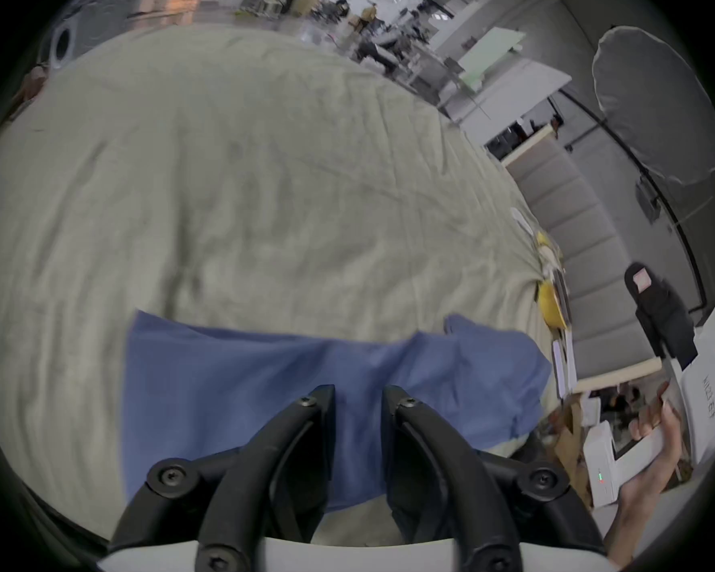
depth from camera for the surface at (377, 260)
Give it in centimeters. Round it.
Estimated at 22 centimeters.

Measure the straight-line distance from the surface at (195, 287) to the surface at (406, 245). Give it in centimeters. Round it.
Just about 21 centimeters.

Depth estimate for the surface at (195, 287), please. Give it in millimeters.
It's 130 millimeters away.

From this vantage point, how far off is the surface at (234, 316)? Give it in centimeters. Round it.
Somewhere near 14 centimeters.

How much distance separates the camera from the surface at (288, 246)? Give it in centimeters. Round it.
Depth: 18 centimeters.

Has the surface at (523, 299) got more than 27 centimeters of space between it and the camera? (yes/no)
Yes.

